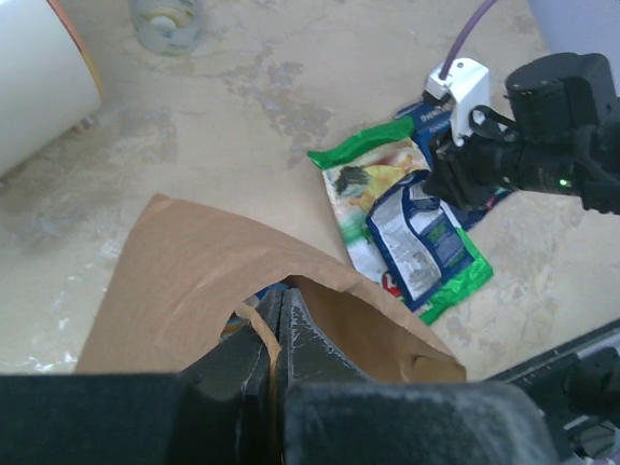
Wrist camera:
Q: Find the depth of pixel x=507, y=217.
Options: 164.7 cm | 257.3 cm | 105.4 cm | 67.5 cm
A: 67.5 cm
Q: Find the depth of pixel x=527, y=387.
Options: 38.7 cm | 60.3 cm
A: 60.3 cm
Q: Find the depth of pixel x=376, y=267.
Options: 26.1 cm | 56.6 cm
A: 56.6 cm
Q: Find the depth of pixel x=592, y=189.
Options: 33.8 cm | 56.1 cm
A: 33.8 cm
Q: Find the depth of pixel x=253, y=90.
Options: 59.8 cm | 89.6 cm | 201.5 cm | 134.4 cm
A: 59.8 cm
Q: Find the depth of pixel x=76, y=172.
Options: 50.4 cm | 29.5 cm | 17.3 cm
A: 50.4 cm
